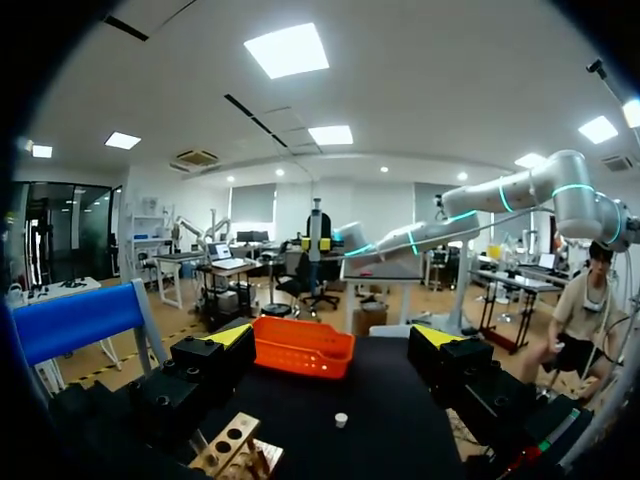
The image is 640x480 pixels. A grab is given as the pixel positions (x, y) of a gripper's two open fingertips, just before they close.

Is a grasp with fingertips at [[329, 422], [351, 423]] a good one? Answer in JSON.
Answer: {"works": true}

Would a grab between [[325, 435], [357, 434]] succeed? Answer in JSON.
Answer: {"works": false, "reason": "misses"}

